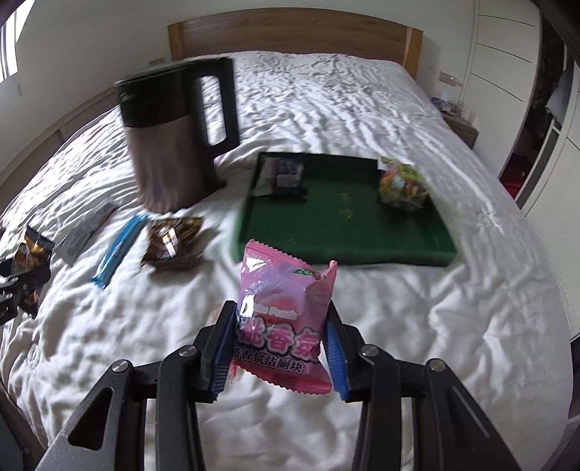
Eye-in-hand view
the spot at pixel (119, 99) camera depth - 22.2 centimeters
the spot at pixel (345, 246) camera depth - 30.7 centimeters
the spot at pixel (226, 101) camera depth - 27.6 centimeters
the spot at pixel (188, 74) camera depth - 23.4 centimeters
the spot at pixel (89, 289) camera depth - 23.2 centimeters
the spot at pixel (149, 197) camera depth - 34.7 centimeters
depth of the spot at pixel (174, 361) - 6.4 centimeters
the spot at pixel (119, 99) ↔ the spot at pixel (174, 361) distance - 34.6 centimeters
